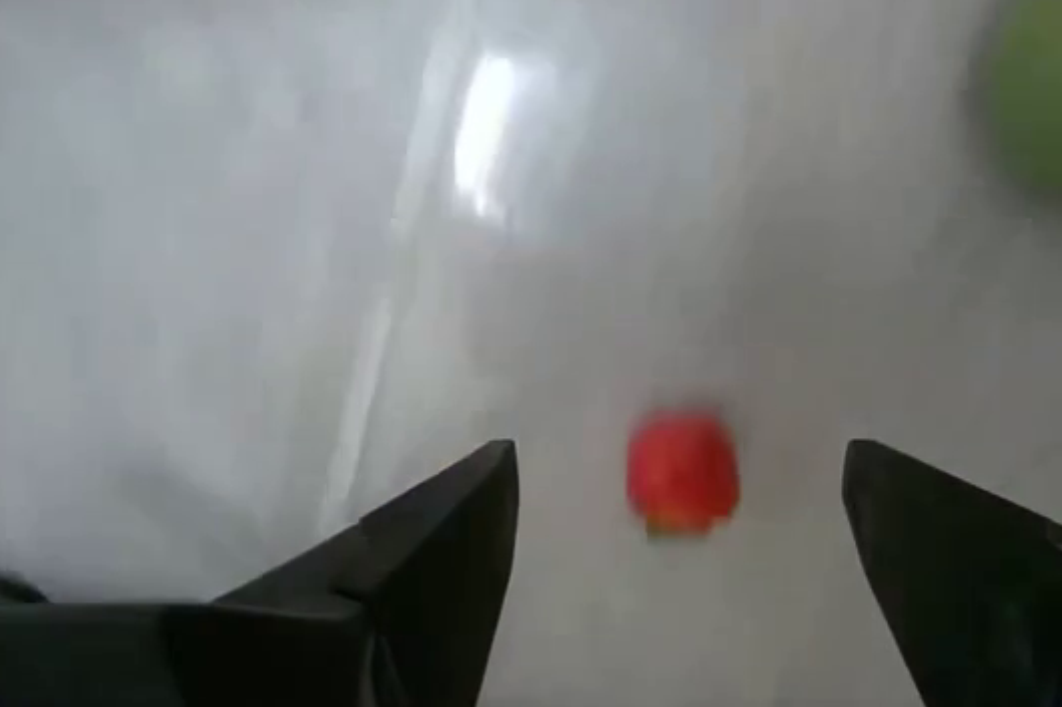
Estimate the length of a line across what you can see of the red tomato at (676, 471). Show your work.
Physical span ≈ 3.3 cm
Endpoints: (626, 471), (738, 471)
Apparent span = 738 - 626 = 112 px
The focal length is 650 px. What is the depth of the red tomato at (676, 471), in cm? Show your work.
Depth = focal length × physical span / apparent span = 650 × 3.3 / 112 = 19.2 cm
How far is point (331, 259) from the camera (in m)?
0.189
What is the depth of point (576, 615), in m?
0.219
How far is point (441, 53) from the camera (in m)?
0.175
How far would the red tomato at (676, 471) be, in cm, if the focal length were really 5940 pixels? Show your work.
Depth = focal length × physical span / apparent span = 5940 × 3.3 / 112 = 175.0 cm
